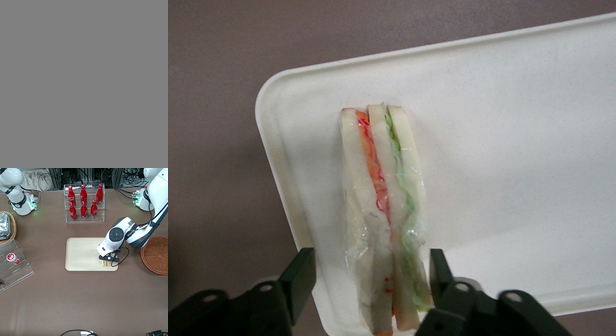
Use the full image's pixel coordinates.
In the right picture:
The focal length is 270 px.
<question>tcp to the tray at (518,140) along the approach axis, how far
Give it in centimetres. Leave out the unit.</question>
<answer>7.2</answer>
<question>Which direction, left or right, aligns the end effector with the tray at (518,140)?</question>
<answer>right</answer>
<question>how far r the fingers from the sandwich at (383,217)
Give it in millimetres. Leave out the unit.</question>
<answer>26</answer>
